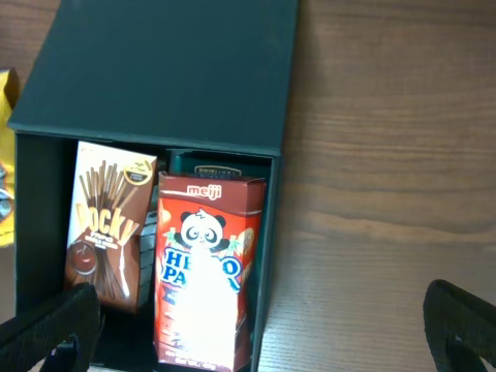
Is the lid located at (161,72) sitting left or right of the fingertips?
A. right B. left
B
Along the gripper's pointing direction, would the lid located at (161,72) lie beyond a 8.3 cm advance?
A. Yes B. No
A
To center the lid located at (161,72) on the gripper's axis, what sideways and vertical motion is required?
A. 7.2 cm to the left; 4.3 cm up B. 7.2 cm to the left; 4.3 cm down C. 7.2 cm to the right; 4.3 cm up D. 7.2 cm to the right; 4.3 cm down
A
